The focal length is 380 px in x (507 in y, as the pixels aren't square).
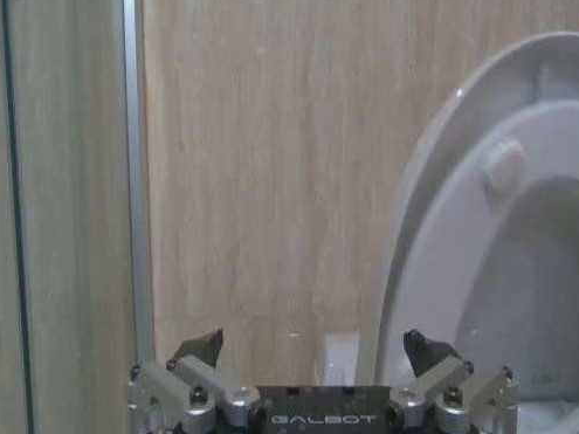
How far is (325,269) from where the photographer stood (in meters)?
0.904

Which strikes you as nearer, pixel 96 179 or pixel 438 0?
pixel 96 179

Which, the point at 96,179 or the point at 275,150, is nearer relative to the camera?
the point at 96,179

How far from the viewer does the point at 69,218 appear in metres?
0.791

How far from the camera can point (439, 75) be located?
0.893 m

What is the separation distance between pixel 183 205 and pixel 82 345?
11.94 inches

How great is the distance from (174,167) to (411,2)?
0.622 metres

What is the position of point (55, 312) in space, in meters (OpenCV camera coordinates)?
(-0.469, 0.144, 0.767)

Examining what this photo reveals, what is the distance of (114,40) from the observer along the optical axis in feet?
2.713

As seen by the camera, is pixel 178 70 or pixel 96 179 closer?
pixel 96 179

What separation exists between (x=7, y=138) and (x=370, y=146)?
0.810 metres

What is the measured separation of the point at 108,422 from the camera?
824 millimetres

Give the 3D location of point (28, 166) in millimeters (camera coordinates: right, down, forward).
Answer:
(-554, -80, 817)

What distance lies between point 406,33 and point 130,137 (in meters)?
0.658

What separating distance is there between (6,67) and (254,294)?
26.17 inches

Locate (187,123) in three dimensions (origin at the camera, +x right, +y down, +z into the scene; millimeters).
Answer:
(-237, -162, 889)

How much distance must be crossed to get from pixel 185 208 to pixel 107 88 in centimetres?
25.2

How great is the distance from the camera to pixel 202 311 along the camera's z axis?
90.3 cm

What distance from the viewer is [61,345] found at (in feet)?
2.504

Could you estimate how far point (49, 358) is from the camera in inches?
29.44

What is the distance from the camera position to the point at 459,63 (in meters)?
0.892
